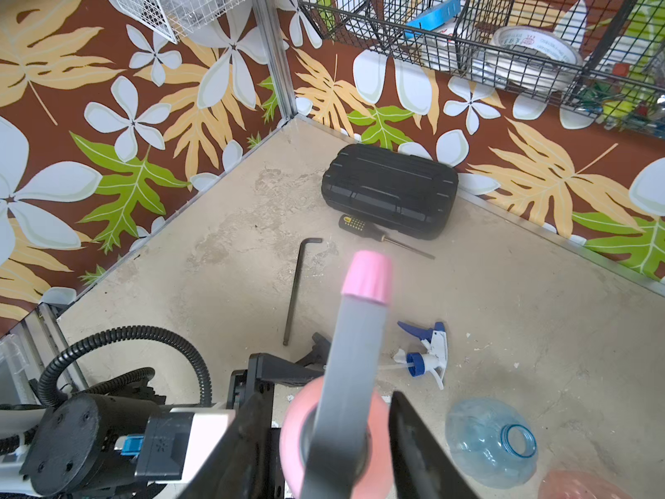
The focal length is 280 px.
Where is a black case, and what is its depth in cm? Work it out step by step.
Pixel: (395, 189)
Edges: (329, 167), (451, 208)
Span in the image = sqrt((451 - 329)^2 + (208 - 167)^2) = 129 px
True span ≈ 24.2 cm
Depth = focal length * true span / span in the image = 280 * 24.2 / 129 = 52.5 cm
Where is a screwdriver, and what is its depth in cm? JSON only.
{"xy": [365, 229], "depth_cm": 54.3}
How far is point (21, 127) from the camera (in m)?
0.44
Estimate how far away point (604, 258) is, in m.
0.49
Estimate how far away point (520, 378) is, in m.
0.41
